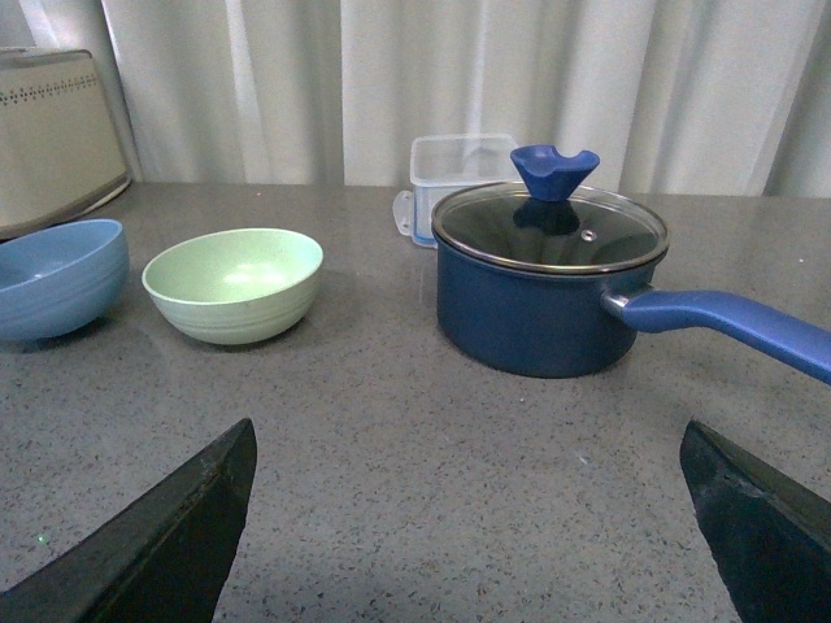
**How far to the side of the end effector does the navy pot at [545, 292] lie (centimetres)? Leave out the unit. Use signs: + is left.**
-7.2

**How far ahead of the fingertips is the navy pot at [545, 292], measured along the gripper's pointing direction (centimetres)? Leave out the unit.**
21.0

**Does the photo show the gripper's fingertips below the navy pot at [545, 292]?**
yes

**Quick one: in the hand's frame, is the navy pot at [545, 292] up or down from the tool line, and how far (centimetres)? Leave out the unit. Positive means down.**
7.8

